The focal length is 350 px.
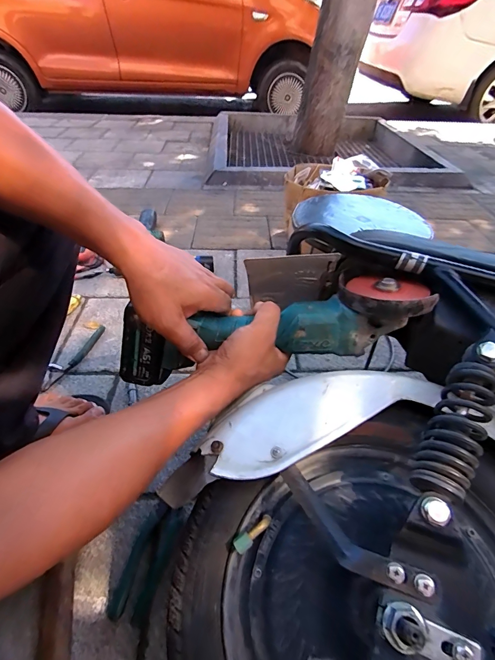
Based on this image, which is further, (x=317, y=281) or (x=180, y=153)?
(x=180, y=153)

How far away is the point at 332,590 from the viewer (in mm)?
290

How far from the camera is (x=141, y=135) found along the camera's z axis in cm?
200.5

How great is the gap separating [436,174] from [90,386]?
5.230ft

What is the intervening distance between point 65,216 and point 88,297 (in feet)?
1.93

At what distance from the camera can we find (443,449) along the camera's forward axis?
287 mm

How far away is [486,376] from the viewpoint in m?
0.31

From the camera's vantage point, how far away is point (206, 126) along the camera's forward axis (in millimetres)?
2210

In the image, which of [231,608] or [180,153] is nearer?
[231,608]

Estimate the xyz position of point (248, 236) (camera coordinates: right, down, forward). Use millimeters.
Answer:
(4, -299, 1117)

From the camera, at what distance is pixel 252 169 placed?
151.6 cm

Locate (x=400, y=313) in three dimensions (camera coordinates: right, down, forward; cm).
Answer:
(15.8, -1.7, 36.3)

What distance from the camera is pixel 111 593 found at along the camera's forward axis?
1.434 feet

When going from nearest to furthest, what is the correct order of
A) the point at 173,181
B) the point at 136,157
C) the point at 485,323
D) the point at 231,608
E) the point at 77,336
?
the point at 231,608
the point at 485,323
the point at 77,336
the point at 173,181
the point at 136,157

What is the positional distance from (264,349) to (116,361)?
44.6cm

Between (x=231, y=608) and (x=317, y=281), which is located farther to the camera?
(x=317, y=281)

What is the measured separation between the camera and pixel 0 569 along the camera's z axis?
0.684 ft

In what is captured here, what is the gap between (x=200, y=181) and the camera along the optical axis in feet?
4.86

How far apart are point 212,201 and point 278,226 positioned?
0.33 metres

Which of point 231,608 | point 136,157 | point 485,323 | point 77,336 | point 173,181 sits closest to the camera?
point 231,608

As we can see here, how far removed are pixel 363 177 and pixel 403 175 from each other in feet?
2.24

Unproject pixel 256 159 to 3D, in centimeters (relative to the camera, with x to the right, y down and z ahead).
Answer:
(5.1, -94.1, 193.7)

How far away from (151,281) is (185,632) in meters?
0.31
